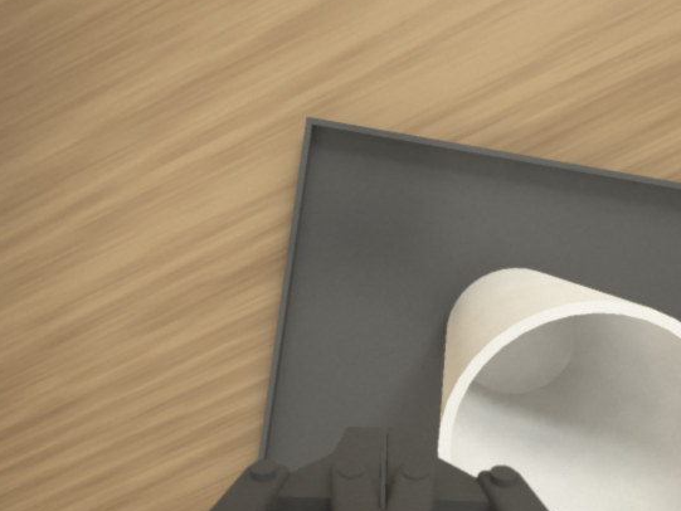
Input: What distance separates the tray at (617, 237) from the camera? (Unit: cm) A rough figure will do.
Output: The camera is 21 centimeters from the tray at (617, 237).
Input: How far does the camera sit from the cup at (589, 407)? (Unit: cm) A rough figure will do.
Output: The camera is 19 centimeters from the cup at (589, 407).
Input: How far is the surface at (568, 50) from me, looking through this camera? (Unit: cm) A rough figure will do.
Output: Around 20 centimeters.
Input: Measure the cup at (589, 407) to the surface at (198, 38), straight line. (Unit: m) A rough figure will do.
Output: I get 0.20 meters.
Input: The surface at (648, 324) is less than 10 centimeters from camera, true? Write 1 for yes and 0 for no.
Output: 0
